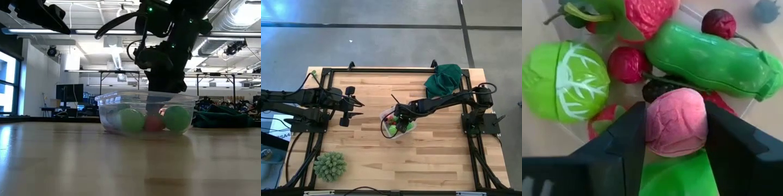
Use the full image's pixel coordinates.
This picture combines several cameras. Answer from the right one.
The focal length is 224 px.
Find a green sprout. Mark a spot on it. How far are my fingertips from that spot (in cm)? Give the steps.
Where the fingertips would meet: pixel (675, 110), depth ≈ 10.9 cm
Green sprout: pixel (563, 80), depth ≈ 11.5 cm
Forward = object depth − fingertip depth = 11.5 − 10.9 = 0.6 cm
Right of the fingertips ≈ -5.7 cm
Down from the fingertips ≈ -1.4 cm
Total distance = √(forward² + right² + down²) = √(0.6² + (-5.7)² + (-1.4)²) = 5.9 cm
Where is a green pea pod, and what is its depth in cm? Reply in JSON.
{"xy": [717, 61], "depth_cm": 11.3}
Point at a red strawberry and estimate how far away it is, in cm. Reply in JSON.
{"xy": [637, 6], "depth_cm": 10.9}
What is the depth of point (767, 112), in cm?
14.4
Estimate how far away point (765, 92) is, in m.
0.113
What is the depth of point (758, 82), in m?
0.111
